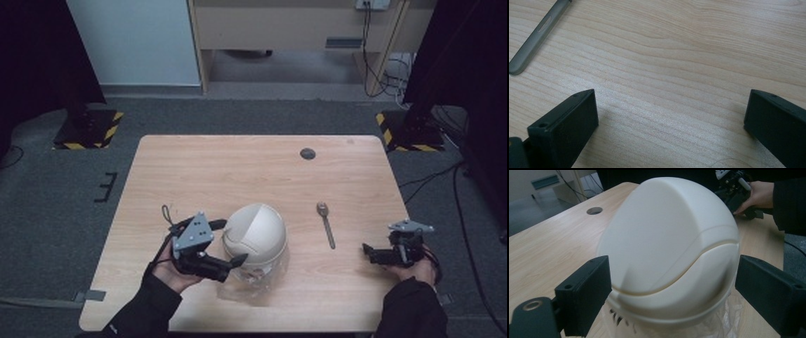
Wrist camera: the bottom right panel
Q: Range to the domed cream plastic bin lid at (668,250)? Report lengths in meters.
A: 0.11 meters
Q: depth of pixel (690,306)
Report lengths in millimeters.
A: 108 millimeters
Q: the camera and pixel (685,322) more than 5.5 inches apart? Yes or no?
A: no
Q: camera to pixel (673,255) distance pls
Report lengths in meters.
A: 0.11 meters
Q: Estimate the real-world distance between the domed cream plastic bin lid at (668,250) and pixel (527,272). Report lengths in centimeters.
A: 34 centimeters
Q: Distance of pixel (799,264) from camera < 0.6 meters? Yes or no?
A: no
